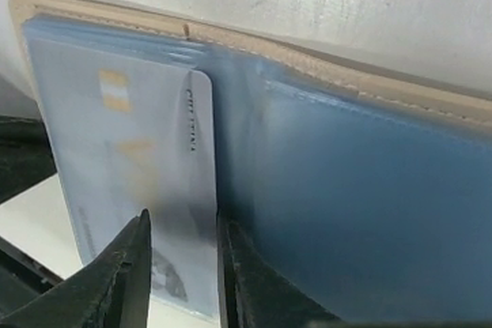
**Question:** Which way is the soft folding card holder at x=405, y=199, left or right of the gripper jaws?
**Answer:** Right.

